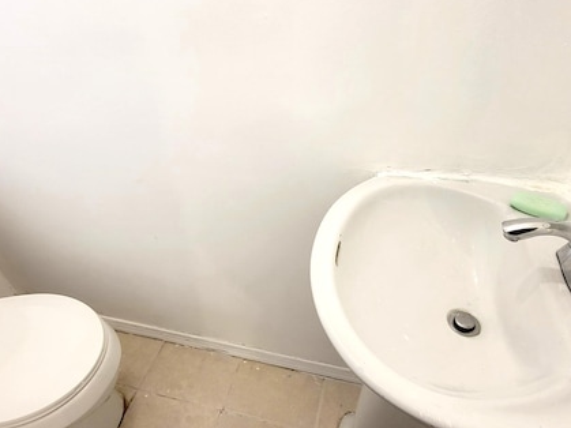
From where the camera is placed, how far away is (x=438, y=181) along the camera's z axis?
766 millimetres

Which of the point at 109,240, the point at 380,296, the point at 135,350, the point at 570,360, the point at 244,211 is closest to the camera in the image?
the point at 570,360

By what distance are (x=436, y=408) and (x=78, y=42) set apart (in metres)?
0.91

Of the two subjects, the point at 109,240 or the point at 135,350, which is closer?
the point at 109,240

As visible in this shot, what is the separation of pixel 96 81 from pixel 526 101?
871mm

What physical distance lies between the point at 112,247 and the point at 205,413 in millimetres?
621

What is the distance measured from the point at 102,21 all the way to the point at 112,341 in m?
0.76

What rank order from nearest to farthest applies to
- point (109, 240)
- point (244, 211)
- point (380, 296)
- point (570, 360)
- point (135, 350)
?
1. point (570, 360)
2. point (380, 296)
3. point (244, 211)
4. point (109, 240)
5. point (135, 350)

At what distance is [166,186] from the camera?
0.98 m

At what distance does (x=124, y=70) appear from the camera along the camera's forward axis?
811mm

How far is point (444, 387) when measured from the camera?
553mm

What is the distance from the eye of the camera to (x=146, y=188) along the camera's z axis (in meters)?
1.00

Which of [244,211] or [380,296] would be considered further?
[244,211]

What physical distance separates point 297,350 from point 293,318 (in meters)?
0.17

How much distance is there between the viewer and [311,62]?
715 mm

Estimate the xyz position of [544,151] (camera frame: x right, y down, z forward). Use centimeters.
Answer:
(49, -12, 71)

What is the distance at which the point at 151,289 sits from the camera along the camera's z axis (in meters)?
1.28

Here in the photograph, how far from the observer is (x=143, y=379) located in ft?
4.36

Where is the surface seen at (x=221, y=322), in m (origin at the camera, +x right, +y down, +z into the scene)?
(-0.22, 0.38, 1.30)

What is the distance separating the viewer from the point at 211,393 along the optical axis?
1.28 meters

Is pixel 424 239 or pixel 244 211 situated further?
pixel 244 211

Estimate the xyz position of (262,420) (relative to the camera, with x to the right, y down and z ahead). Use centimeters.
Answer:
(-8, 67, 121)

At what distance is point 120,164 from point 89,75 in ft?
0.73
